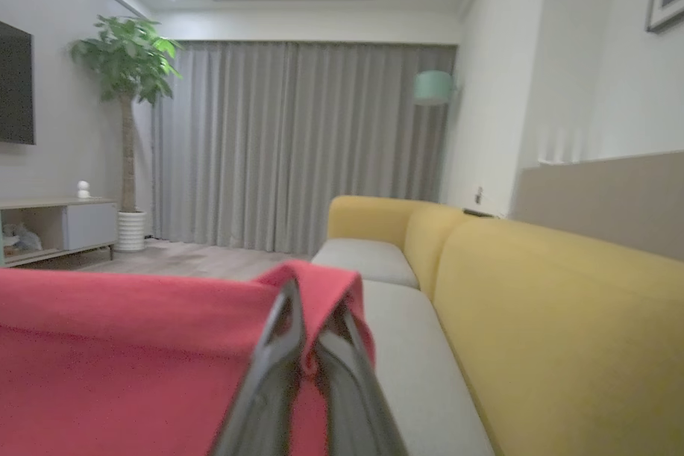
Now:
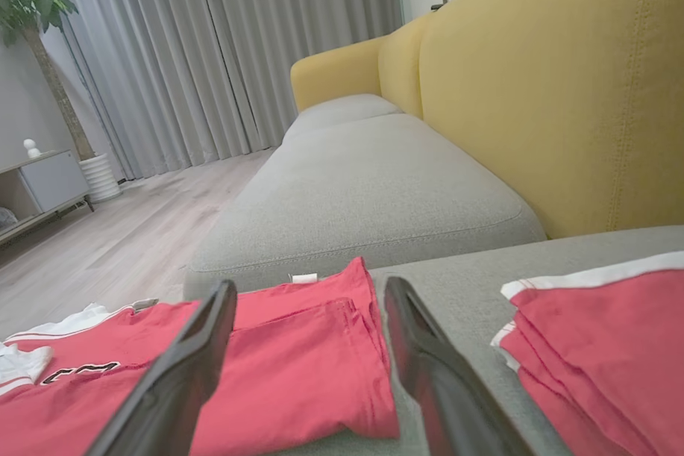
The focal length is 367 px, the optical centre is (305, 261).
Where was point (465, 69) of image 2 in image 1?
[476, 295]
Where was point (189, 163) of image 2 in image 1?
[214, 241]
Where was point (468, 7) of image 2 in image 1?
[492, 242]
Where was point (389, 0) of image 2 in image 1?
[432, 170]
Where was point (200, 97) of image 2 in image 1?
[246, 192]
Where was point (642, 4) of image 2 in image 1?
[615, 366]
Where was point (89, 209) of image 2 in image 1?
[108, 256]
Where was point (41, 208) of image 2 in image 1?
[67, 245]
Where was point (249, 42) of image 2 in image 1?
[304, 164]
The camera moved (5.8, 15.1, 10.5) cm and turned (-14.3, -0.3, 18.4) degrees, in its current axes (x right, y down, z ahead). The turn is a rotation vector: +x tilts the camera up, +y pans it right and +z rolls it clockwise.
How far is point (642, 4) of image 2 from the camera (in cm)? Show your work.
In image 1: (615, 366)
Lens distortion: too large to triangulate
Estimated depth ≈ 35.5 cm
